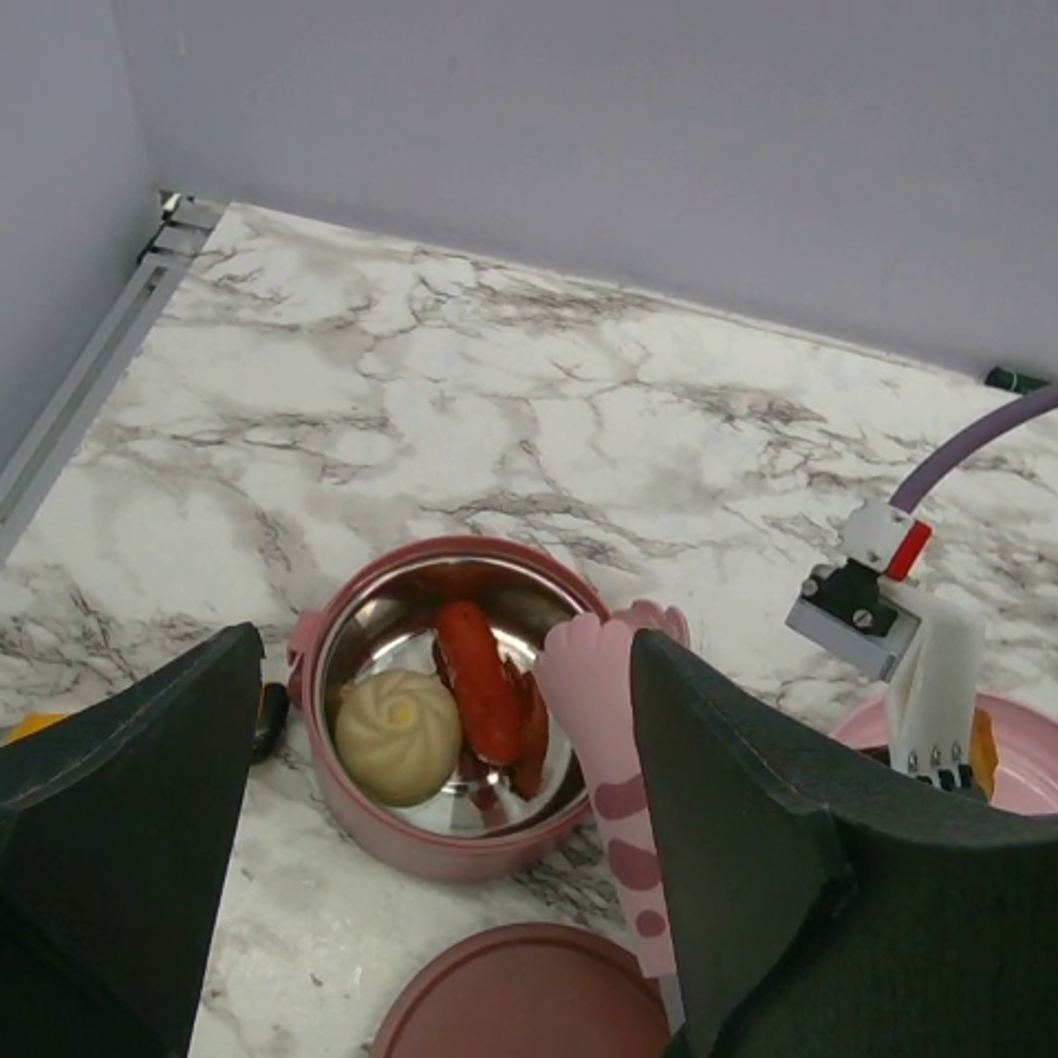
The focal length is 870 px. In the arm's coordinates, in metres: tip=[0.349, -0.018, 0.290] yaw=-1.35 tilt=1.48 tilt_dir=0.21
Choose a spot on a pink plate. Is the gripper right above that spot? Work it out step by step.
Pink plate: pixel (1052, 770)
Going straight down, the gripper lands at: (386, 939)
Error right in the picture ≈ 0.340 m
Error up in the picture ≈ 0.086 m
Picture right, in the arm's axes = (cos(yaw), sin(yaw)) = (cos(-1.35), sin(-1.35)) = (0.219, -0.976)
Picture up, in the arm's axes = (-sin(yaw), cos(yaw)) = (0.976, 0.219)
Move = error right × picture right + error up × picture up = 0.340 × (0.219, -0.976) + 0.086 × (0.976, 0.219) = (0.158, -0.313) m
Goal = tip + move = (0.349, -0.018) + (0.158, -0.313) = (0.507, -0.331) m
Length of the move = √(0.158² + (-0.313)²) = 0.351 m
Lined up (within 0.02 m)? 0.351 ≥ 0.02, so no
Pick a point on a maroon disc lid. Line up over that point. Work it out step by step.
Maroon disc lid: pixel (532, 990)
Going straight down, the gripper lands at: (386, 939)
Error right in the picture ≈ 0.062 m
Error up in the picture ≈ -0.019 m
Picture right, in the arm's axes = (cos(yaw), sin(yaw)) = (cos(-1.35), sin(-1.35)) = (0.219, -0.976)
Picture up, in the arm's axes = (-sin(yaw), cos(yaw)) = (0.976, 0.219)
Move = error right × picture right + error up × picture up = 0.062 × (0.219, -0.976) + (-0.019) × (0.976, 0.219) = (-0.005, -0.065) m
Goal = tip + move = (0.349, -0.018) + (-0.005, -0.065) = (0.344, -0.083) m
Length of the move = √((-0.005)² + (-0.065)²) = 0.065 m
Lined up before the move (within 0.02 m)? 0.065 ≥ 0.02, so no
